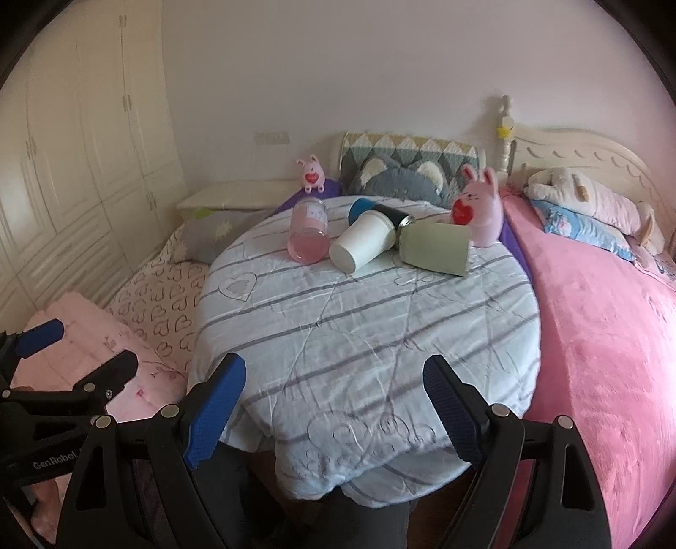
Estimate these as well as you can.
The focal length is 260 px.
**Could you work out the distance between the green cup at <435, 247> and the spot at pixel <515, 109> (centimetres)? Answer in a sentence.**
Going straight from the green cup at <435, 247> to the spot at pixel <515, 109> covers 117.0 centimeters.

**How far off is the pink cup at <307, 229> from the white cup at <364, 244> (centimetres)? Answer in a sentence.**
The segment joining the white cup at <364, 244> and the pink cup at <307, 229> has a length of 8.8 centimeters.

**How far apart are the round table at <359, 338> and the pink bunny toy at <479, 210> in real space, point to point (centimetres)? Answer in a sentence.**
Between the round table at <359, 338> and the pink bunny toy at <479, 210>, the distance is 31.3 centimeters.

**Determine whether the pink bunny toy at <479, 210> is positioned at a distance of less than 20 centimeters from the camera.**
No

**How much distance lies between the spot at pixel <379, 221> and the blue-and-black cup at <380, 210>, point to point (centimetres)? Answer in a sentence.**
The Euclidean distance from the spot at pixel <379, 221> to the blue-and-black cup at <380, 210> measures 3.9 centimeters.

**Let me know the depth of the white cup at <364, 244>. [centimetres] Answer in a sentence.**
The z-distance from the camera to the white cup at <364, 244> is 37.7 centimeters.

**From this vantage point, how far off is the blue-and-black cup at <380, 210> (centimetres)? Answer in a sentence.**
The estimated depth of the blue-and-black cup at <380, 210> from the camera is 41.9 centimeters.

